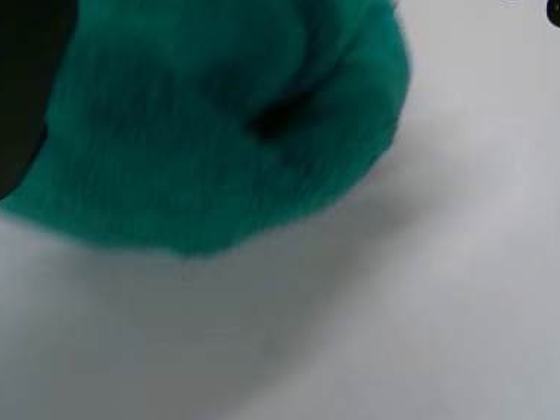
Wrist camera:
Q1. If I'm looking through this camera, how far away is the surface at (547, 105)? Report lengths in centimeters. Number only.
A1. 33.9

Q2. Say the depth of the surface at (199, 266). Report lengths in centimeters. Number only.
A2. 19.3

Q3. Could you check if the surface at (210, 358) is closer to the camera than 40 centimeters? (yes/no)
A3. yes

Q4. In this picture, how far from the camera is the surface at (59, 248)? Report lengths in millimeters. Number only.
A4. 177

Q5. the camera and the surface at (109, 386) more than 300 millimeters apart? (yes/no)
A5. no

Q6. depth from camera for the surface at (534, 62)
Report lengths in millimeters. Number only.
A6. 357

